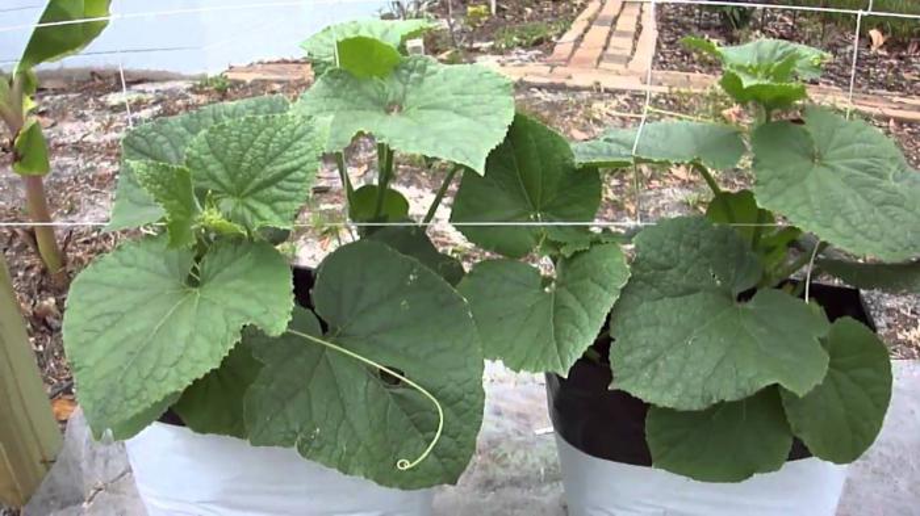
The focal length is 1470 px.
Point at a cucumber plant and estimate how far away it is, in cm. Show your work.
Location: (745, 264)
Opposite edges: (734, 481), (793, 43)
Apparent size = sqrt((793 - 734)**2 + (481 - 43)**2) = 442 px
Actual size ~ 39.0 cm
Distance = focal length * actual size / apparent size = 1470 * 39.0 / 442 = 129.7 cm
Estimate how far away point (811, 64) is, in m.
1.331
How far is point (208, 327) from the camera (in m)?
1.192
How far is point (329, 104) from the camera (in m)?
1.297
